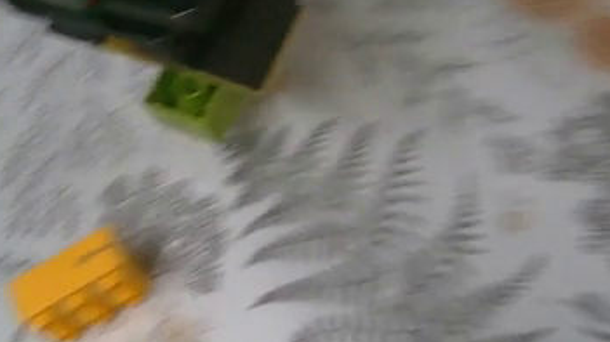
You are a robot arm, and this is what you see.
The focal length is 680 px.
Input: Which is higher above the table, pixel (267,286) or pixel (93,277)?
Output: Pixel (93,277)
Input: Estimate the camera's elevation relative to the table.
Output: 25.9 centimeters
